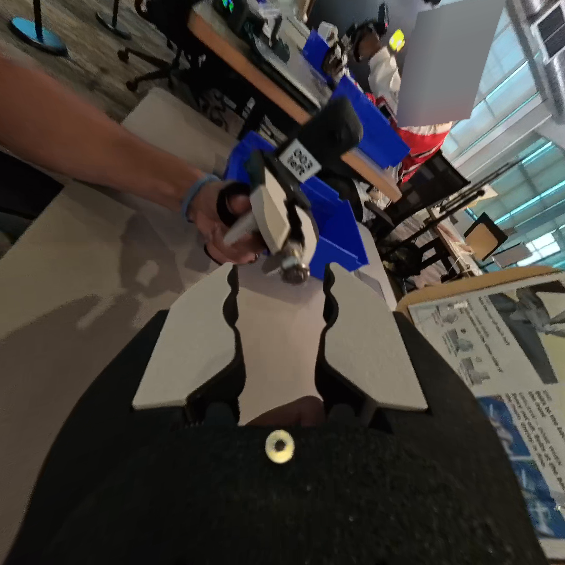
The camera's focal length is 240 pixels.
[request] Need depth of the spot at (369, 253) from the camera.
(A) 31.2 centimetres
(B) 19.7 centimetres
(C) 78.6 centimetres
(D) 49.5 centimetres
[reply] (C)
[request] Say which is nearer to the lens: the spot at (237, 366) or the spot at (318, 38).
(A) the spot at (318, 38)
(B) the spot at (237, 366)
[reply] (B)
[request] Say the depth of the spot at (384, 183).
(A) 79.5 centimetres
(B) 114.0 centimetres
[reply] (A)
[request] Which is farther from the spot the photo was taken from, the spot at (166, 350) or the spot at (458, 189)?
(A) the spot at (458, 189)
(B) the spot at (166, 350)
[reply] (A)
